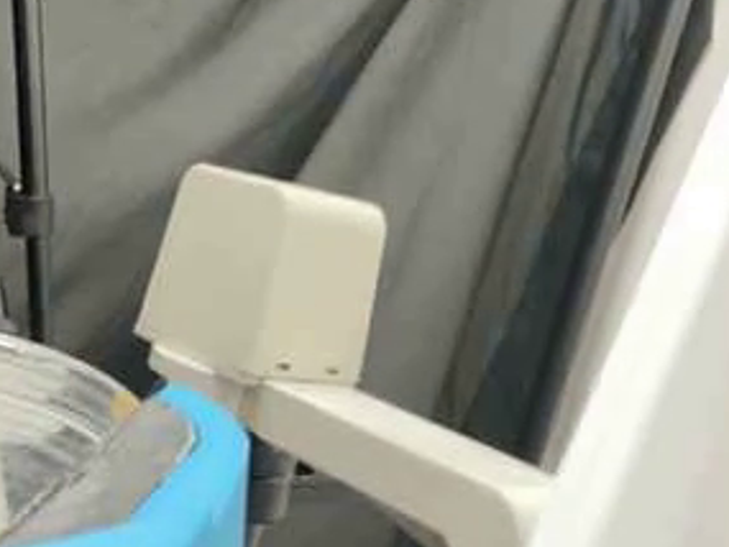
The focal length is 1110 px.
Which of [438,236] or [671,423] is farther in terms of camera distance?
[438,236]

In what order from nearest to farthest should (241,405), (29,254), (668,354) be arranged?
(668,354) < (241,405) < (29,254)

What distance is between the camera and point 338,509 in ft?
3.856

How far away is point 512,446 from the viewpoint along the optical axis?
1.203 m

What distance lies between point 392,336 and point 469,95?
0.256 metres

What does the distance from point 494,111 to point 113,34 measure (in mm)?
436

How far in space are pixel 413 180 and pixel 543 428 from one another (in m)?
0.294

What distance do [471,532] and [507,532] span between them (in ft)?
0.039

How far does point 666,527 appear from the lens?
0.311 meters

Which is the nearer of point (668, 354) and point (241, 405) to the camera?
point (668, 354)

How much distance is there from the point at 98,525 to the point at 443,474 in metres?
0.243

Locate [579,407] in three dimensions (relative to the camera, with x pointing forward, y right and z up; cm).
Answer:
(116.9, 21.3, -13.7)

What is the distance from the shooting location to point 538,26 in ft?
3.881

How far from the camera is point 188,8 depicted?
932 millimetres

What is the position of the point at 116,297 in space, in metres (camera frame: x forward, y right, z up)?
(0.966, -0.218, -0.021)

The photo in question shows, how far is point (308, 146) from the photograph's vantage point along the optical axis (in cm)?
105.2

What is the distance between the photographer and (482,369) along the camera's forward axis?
125.4 centimetres

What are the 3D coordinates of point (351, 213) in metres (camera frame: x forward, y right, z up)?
(0.400, -0.005, 0.021)

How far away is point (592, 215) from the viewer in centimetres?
118.2

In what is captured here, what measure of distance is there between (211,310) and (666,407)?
161mm

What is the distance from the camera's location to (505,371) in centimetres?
123.1

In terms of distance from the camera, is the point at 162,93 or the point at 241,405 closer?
the point at 241,405

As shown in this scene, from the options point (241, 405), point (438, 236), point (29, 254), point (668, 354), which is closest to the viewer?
point (668, 354)
